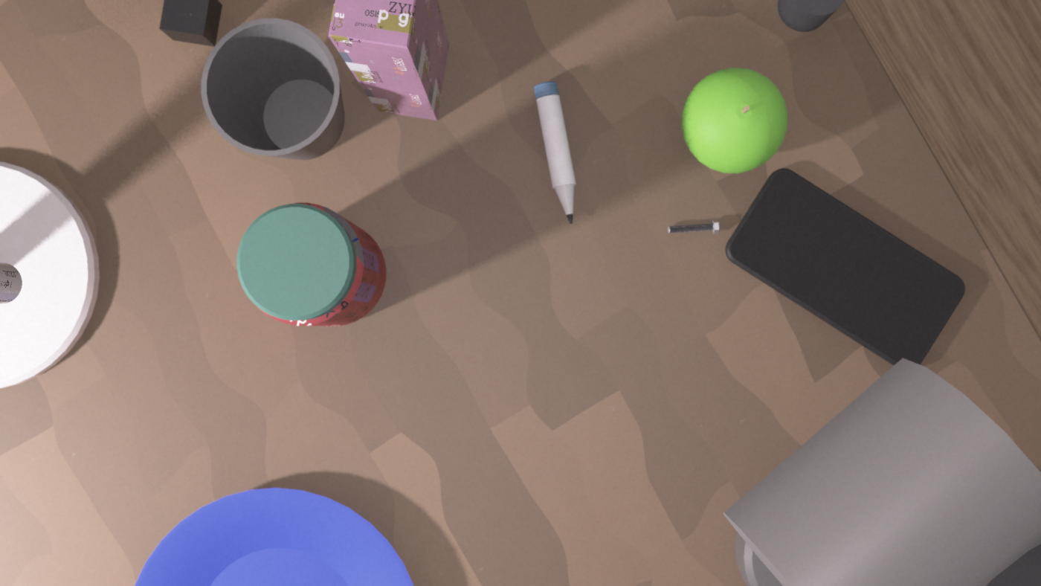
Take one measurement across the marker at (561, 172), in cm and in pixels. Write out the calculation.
True span ≈ 8.9 cm
Endpoints: (544, 82), (571, 223)
Span in pixels = sqrt((571 - 544)^2 + (223 - 82)^2) = 144 px
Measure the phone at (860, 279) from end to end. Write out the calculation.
True span ≈ 14.2 cm
Endpoints: (748, 208), (941, 330)
Span in pixels = sqrt((941 - 748)^2 + (330 - 208)^2) = 228 px
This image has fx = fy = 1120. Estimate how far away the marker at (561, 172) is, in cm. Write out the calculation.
Distance from the camera = focal length * true span / span in pixels = 1120 * 8.9 / 144 = 69.2 cm
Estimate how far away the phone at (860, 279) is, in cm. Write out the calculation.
Distance from the camera = focal length * true span / span in pixels = 1120 * 14.2 / 228 = 69.8 cm
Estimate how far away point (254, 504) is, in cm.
68.3
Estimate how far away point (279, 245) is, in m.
0.578
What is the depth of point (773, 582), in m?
0.662
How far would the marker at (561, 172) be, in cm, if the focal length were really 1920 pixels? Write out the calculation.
Distance from the camera = focal length * true span / span in pixels = 1920 * 8.9 / 144 = 118.7 cm
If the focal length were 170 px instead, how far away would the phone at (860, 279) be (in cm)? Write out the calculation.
Distance from the camera = focal length * true span / span in pixels = 170 * 14.2 / 228 = 10.6 cm
